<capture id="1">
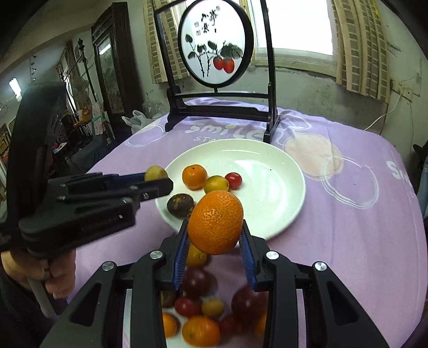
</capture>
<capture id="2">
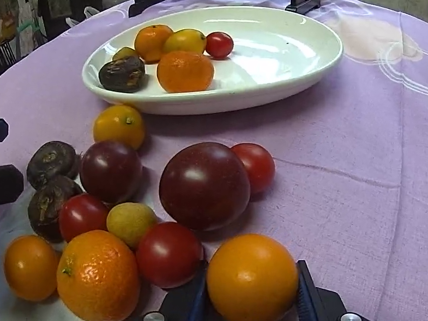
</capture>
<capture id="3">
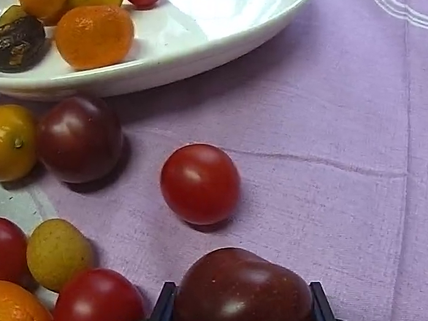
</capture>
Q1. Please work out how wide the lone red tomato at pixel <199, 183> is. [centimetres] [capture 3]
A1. 3.0 cm

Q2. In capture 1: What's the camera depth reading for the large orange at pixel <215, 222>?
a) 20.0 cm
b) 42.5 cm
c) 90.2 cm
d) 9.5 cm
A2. d

